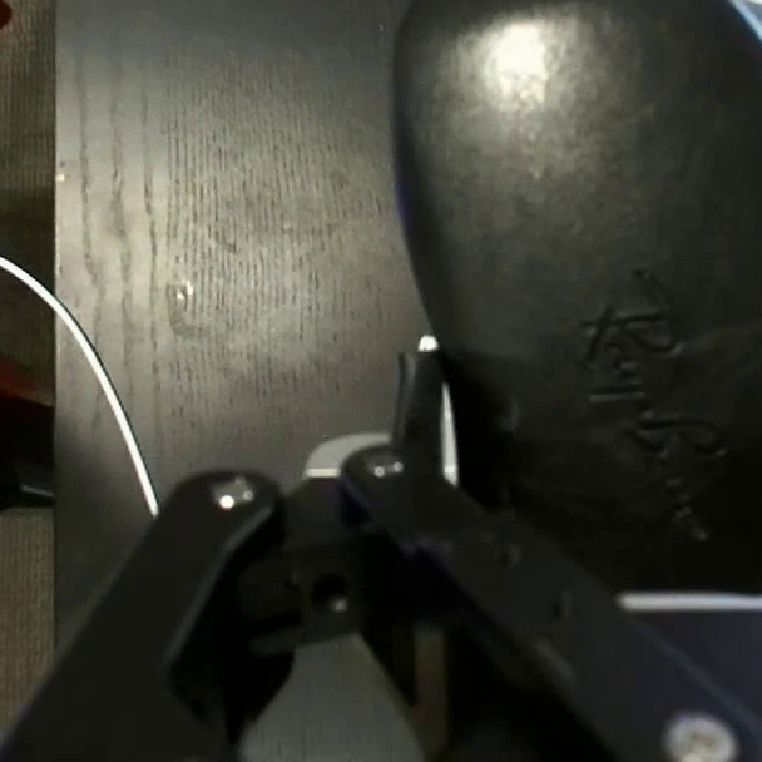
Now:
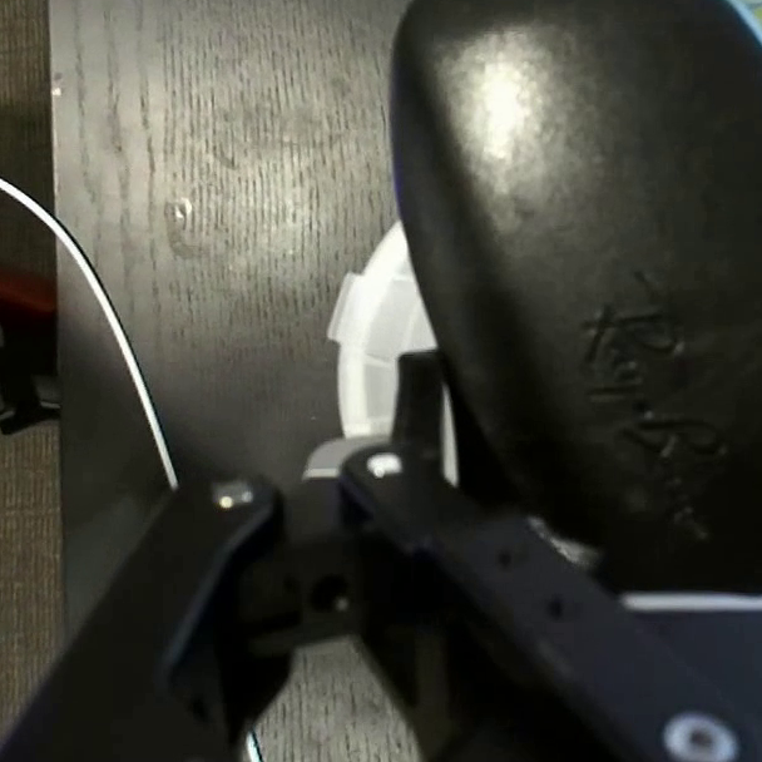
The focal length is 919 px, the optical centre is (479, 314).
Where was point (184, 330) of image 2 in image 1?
[184, 409]
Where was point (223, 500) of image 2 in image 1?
on the gripper
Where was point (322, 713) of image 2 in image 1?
out of view
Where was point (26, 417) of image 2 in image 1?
[7, 500]
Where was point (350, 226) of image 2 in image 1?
[348, 308]
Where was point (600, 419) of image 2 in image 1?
moved
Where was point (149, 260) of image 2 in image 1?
[150, 340]
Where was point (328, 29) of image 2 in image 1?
[328, 126]
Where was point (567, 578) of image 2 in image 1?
on the gripper
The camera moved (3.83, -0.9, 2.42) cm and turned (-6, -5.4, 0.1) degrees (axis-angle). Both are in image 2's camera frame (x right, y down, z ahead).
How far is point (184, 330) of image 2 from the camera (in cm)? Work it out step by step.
Match in image 1: (184, 409)
Lens distortion: small
Corrected for the turn = (184, 409) rotated by (6, 5.4, -0.1) degrees = (278, 312)
Parallax in x = 278 - 184 = 94 px
Pixels from centre = 278 - 479 = -201 px
Depth = (focal length · move right - pixels from centre · move ahead) / parallax = (919 · 3.83 - (-201) · 2.42) / 94 = (3519.77 - (-486.42)) / 94 = 4006.19 / 94 = 42.6 cm
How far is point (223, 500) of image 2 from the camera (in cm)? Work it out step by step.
Match in image 1: it moves with the camera, so can't triangulate
Depth by eye ≈ 11.1 cm
